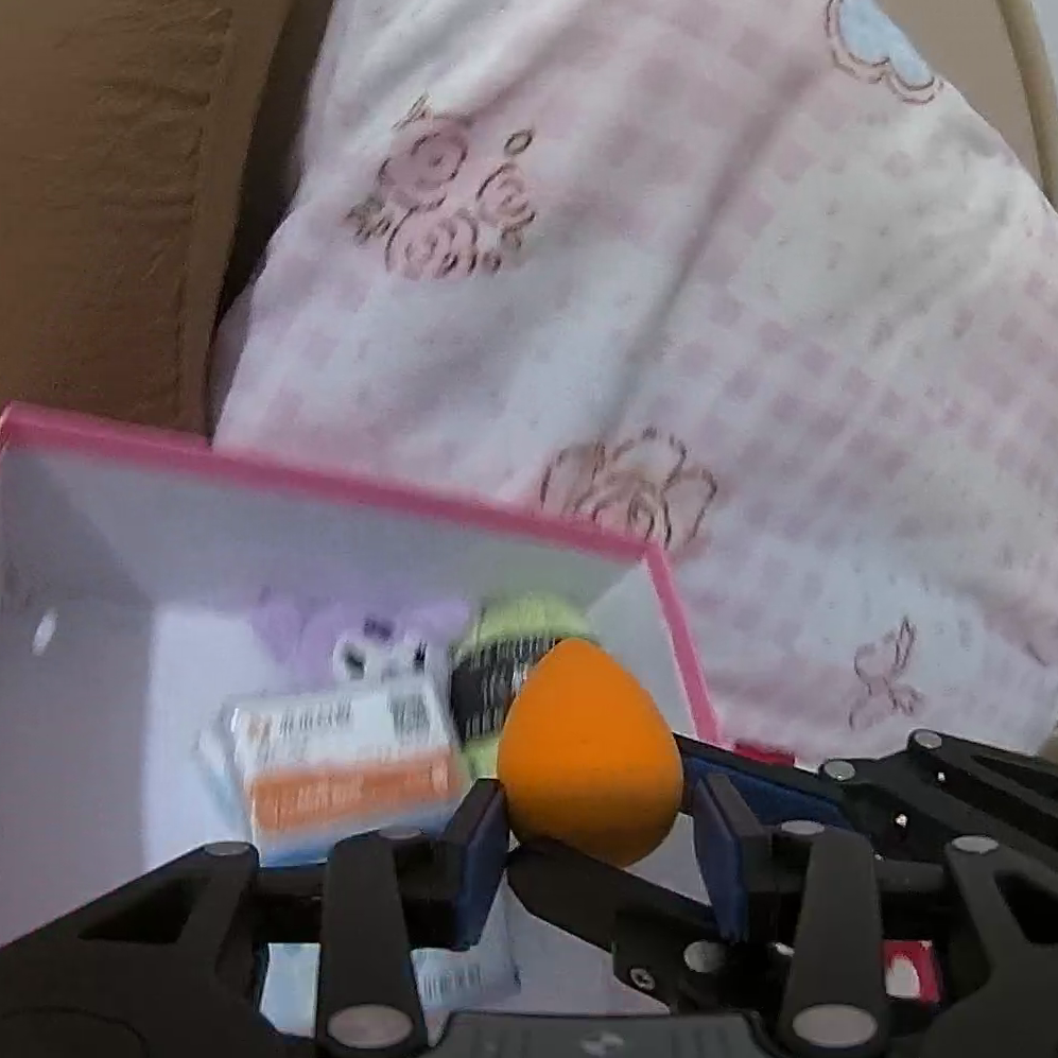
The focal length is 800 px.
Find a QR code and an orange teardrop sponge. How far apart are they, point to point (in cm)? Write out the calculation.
QR code: pixel (409, 711), depth: about 29.4 cm
Orange teardrop sponge: pixel (591, 769), depth: about 15.5 cm
Offset in the image plane: about 7.1 cm
Depth offset = 29.4 - 15.5 = 13.9 cm
Distance = sqrt(offset in the image plane^2 + depth offset^2) = sqrt(7.1^2 + 13.9^2) = 15.6 cm
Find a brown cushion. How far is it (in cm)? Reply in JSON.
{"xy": [25, 223], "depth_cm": 19.8}
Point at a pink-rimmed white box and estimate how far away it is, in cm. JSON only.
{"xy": [114, 558], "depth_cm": 28.1}
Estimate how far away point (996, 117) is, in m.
0.35
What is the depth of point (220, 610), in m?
0.33
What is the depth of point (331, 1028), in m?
0.06
